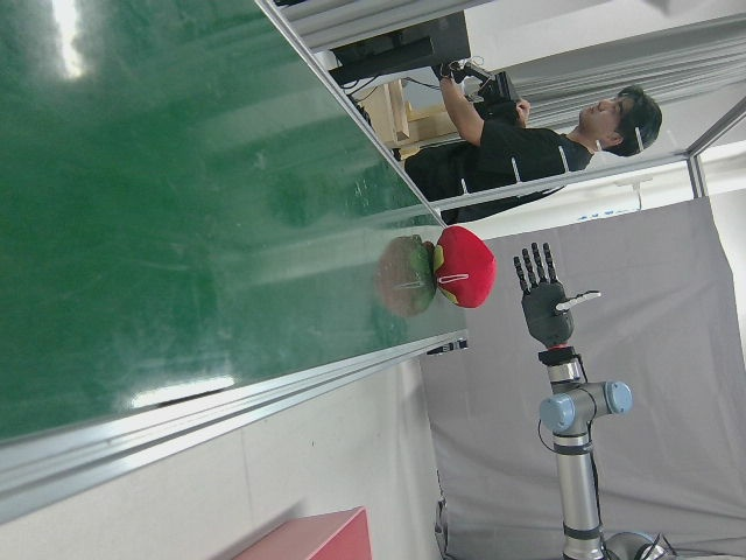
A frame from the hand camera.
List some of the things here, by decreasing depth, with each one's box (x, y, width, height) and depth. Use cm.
gray curtain: [423, 198, 323, 362], 159.1 cm
black monitor: [330, 12, 141, 73], 129.4 cm

